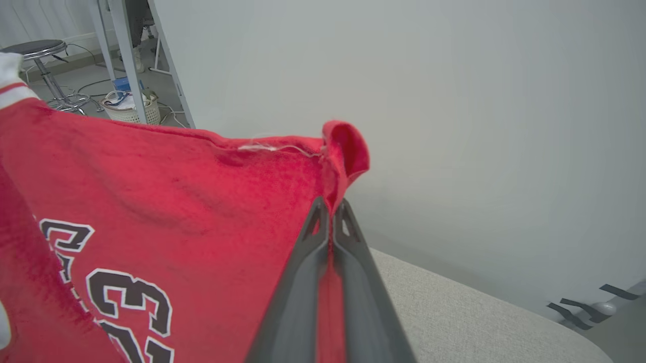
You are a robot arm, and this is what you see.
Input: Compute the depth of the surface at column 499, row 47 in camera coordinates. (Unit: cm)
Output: I'd say 34 cm.
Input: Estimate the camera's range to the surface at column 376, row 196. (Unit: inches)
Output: Somewhere near 24 in.
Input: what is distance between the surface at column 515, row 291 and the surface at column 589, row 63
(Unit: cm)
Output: My estimate is 51 cm.
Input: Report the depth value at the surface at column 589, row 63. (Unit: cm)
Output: That's 30 cm.
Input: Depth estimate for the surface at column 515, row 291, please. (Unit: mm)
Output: 574 mm, roughly.
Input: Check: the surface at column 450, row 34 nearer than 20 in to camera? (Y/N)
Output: Y
